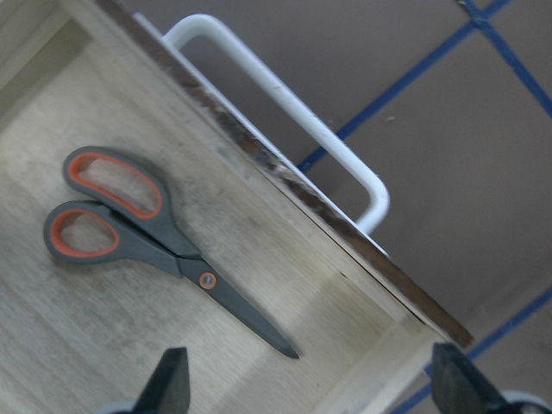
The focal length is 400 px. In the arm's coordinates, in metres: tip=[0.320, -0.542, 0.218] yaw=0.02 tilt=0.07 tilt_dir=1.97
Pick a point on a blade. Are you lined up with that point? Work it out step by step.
Blade: at (192, 269)
Where the gripper would land: (301, 286)
Offset right in the picture: about -0.070 m
Offset up in the picture: about 0.015 m
Picture right, in the arm's axes = (cos(yaw), sin(yaw)) = (cos(0.02), sin(0.02)) = (1.000, 0.020)
Picture up, in the arm's axes = (-sin(yaw), cos(yaw)) = (-0.020, 1.000)
Move = offset right * picture right + offset up * picture up = -0.070 * (1.000, 0.020) + 0.015 * (-0.020, 1.000) = (-0.070, 0.014) m
Target = tip + move = (0.320, -0.542) + (-0.070, 0.014) = (0.250, -0.528) m
Distance to move = sqrt((-0.070)^2 + 0.014^2) = 0.071 m
Lined up (within 0.02 m)? 0.071 >= 0.02, so no
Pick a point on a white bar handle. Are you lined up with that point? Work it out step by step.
White bar handle: at (192, 26)
Where the gripper would land: (301, 286)
Offset right in the picture: about -0.059 m
Offset up in the picture: about 0.159 m
Picture right, in the arm's axes = (cos(yaw), sin(yaw)) = (cos(0.02), sin(0.02)) = (1.000, 0.020)
Picture up, in the arm's axes = (-sin(yaw), cos(yaw)) = (-0.020, 1.000)
Move = offset right * picture right + offset up * picture up = -0.059 * (1.000, 0.020) + 0.159 * (-0.020, 1.000) = (-0.062, 0.158) m
Target = tip + move = (0.320, -0.542) + (-0.062, 0.158) = (0.258, -0.384) m
Distance to move = sqrt((-0.062)^2 + 0.158^2) = 0.170 m
Lined up (within 0.02 m)? 0.170 >= 0.02, so no
